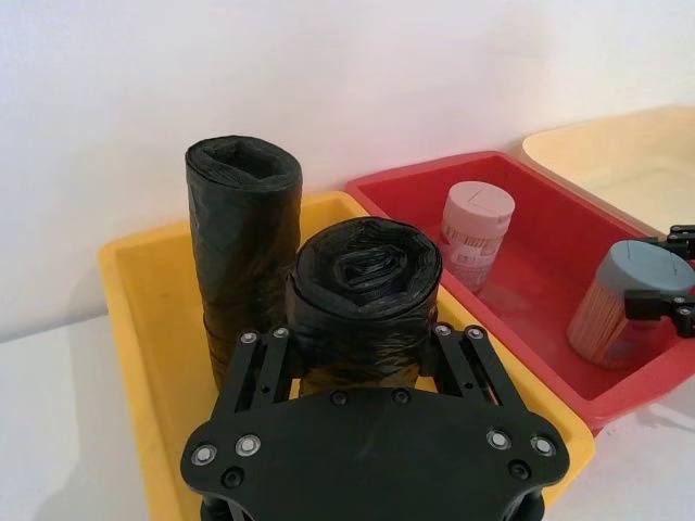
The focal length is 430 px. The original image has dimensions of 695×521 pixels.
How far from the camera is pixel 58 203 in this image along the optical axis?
0.251 meters

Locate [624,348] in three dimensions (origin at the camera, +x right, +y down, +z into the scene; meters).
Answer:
(0.181, 0.063, 0.279)

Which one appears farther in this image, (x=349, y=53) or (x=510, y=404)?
(x=349, y=53)

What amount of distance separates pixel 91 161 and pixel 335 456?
23.6cm

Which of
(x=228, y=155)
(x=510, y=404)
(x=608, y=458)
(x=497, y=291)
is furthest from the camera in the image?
(x=497, y=291)

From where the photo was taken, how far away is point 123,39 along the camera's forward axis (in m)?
0.232

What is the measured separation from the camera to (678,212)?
484mm

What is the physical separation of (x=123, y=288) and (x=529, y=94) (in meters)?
0.396

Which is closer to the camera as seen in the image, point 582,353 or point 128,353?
point 128,353

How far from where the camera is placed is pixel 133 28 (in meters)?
0.232

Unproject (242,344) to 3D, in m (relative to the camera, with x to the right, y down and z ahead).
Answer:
(-0.037, 0.031, 0.147)

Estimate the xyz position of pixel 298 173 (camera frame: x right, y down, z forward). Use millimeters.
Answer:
(-20, -32, 169)

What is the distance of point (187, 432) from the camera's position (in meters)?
0.240

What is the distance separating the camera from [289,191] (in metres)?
0.164

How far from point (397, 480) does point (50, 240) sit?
0.260 metres

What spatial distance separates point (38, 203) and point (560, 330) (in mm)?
363

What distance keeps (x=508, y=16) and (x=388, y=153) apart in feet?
0.485

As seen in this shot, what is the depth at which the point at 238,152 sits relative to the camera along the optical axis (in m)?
0.174

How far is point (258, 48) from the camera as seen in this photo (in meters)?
0.271

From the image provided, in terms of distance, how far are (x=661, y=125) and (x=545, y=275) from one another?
35.2 cm

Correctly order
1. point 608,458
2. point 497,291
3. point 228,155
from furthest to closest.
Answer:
point 497,291 > point 608,458 > point 228,155

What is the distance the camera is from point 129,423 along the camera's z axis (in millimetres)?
244

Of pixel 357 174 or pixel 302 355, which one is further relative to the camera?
pixel 357 174
